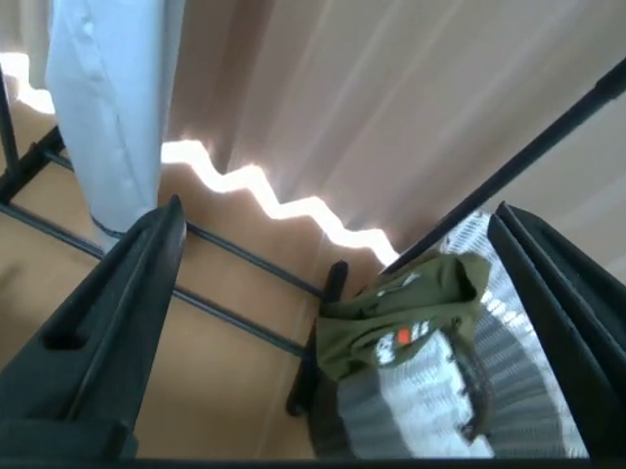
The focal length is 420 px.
Between the point at (541,103) and the point at (350,263), how far is it? Use mm.
554 mm.
For this image, is the point at (299,289) less than 400 mm away from the camera? Return a boolean.
False
depth from camera for the point at (228,55)
Use mm.
792 mm.
Estimate depth: the point at (368,219). Use mm.
1132 mm.
Using depth, how far is the point at (368,219) from the point at (228,55)? Use mm.
548 mm.
Which of the point at (431,413) or the point at (421,224) is the shorter distance from the camera?
The point at (431,413).
